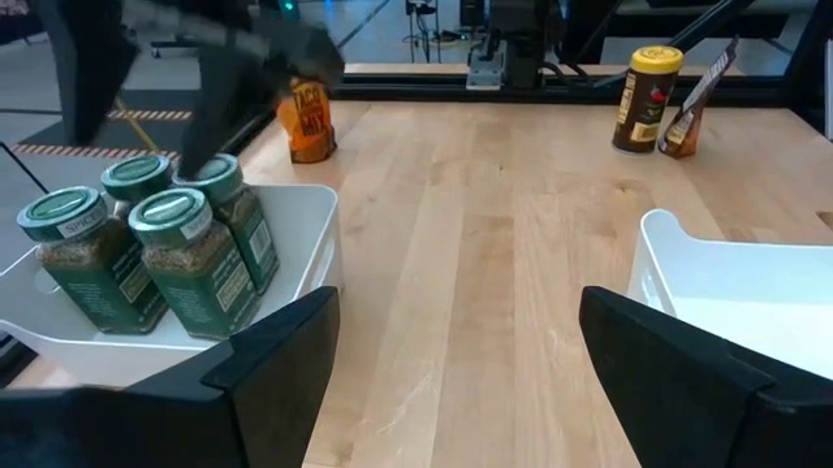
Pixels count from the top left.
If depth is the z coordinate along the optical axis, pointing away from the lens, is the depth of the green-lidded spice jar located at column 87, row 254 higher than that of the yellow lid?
No.
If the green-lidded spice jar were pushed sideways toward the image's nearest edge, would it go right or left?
Left.
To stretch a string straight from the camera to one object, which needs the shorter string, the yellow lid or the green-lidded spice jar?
The green-lidded spice jar.
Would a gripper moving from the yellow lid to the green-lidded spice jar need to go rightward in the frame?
No.
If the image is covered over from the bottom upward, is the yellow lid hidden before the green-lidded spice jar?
No.
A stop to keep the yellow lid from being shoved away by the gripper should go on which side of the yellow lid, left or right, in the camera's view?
Right.
